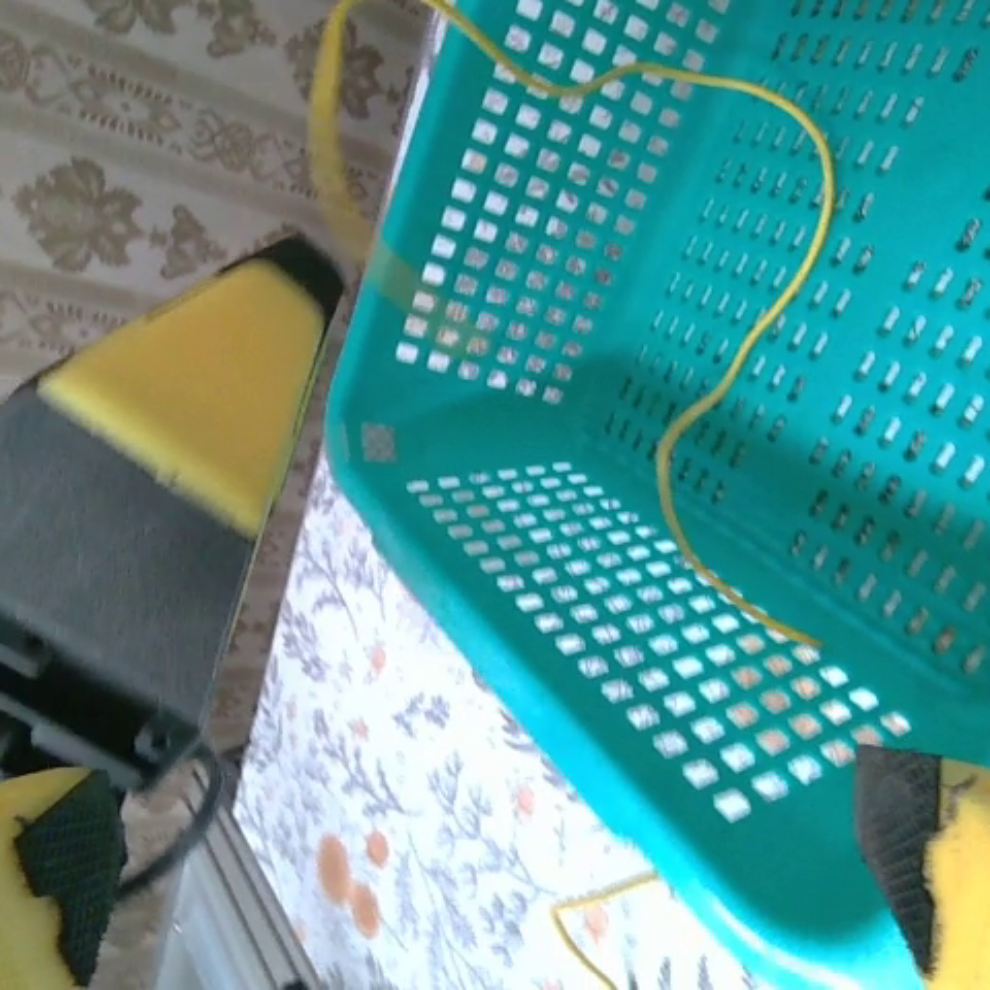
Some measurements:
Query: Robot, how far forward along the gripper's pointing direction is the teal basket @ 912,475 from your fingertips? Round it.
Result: 6 inches
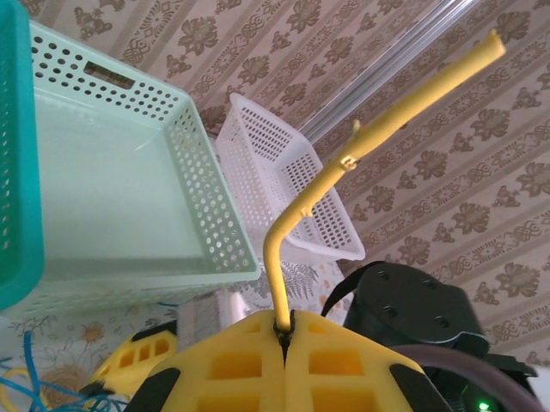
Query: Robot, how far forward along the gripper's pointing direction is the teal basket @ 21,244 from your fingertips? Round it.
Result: 4 inches
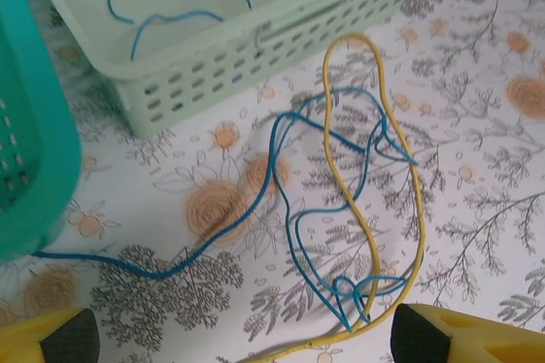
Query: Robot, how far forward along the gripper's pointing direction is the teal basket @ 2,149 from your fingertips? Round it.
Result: 6 inches
